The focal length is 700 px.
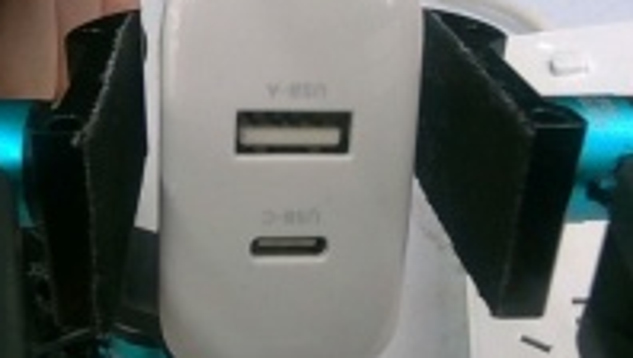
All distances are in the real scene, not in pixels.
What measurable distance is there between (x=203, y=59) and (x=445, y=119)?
35 mm

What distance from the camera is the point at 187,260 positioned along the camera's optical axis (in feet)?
0.30

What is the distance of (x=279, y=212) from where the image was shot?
0.301ft

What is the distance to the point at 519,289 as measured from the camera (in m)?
0.09

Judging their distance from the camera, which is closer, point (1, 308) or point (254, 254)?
point (1, 308)

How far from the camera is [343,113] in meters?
0.09

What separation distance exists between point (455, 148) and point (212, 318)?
0.04 meters

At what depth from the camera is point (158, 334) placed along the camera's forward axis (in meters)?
0.10

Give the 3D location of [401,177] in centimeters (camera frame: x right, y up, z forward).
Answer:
(1.1, 0.0, 9.5)

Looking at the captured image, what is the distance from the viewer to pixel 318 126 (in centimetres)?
9.0

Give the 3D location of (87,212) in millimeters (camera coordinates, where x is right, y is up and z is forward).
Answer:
(-25, -4, 75)

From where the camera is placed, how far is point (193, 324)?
0.09 m

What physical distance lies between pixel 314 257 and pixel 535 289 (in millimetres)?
27

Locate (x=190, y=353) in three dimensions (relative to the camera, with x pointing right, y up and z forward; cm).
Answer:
(-1.7, -2.3, 9.4)

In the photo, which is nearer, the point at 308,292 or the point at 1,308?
the point at 1,308

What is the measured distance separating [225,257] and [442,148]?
34mm

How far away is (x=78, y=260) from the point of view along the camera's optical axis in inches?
3.10

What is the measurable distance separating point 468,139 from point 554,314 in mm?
118

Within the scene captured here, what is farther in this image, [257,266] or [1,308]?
[257,266]

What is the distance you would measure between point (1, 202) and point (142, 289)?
4.7cm

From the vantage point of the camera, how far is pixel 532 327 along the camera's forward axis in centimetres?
19.4
